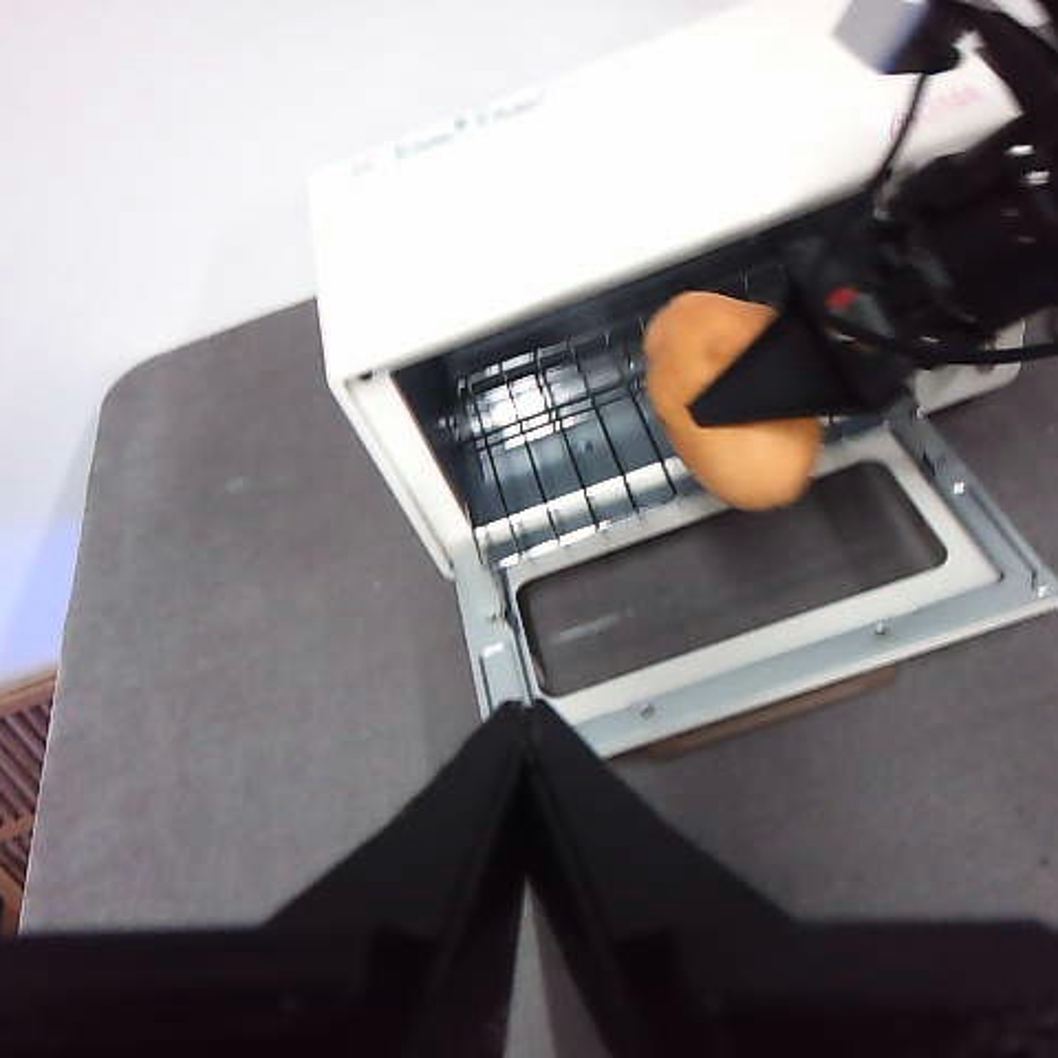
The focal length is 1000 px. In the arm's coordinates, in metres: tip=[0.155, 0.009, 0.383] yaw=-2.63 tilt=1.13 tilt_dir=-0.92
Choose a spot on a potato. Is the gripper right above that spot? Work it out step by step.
Potato: pixel (754, 459)
Going straight down, the gripper lands: below the picture
Gap right in the picture ≈ 0.044 m
Gap up in the picture ≈ 0.288 m
Picture right, in the arm's axes = (cos(yaw), sin(yaw)) = (cos(-2.63), sin(-2.63)) = (-0.872, -0.490)
Picture up, in the arm's axes = (-sin(yaw), cos(yaw)) = (0.490, -0.872)
Move = gap right * picture right + gap up * picture up = 0.044 * (-0.872, -0.490) + 0.288 * (0.490, -0.872) = (0.103, -0.273) m
Target = tip + move = (0.155, 0.009) + (0.103, -0.273) = (0.258, -0.264) m
Length of the move = sqrt(0.103^2 + (-0.273)^2) = 0.292 m
Lined up (within 0.02 m)? 0.292 >= 0.02, so no
